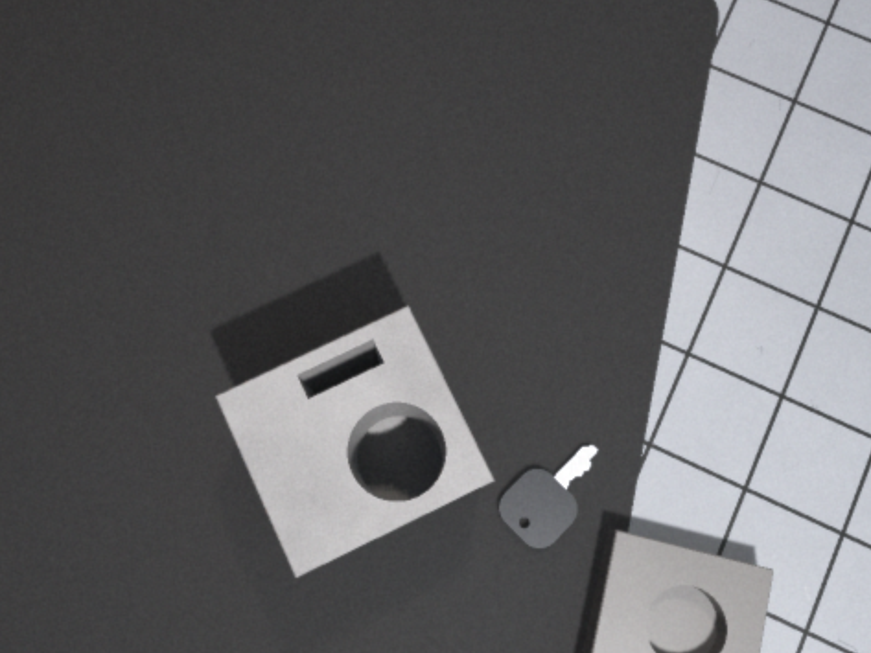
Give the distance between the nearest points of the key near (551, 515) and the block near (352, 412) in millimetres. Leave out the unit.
9

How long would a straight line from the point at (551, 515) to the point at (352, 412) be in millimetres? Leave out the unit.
92

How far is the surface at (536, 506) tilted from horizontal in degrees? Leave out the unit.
1

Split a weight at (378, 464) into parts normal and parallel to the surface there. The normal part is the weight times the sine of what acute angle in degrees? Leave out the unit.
90

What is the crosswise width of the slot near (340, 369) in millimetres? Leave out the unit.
9

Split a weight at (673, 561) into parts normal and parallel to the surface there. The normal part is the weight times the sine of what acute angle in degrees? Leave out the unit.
90

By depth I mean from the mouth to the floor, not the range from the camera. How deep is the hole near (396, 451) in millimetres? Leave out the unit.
45

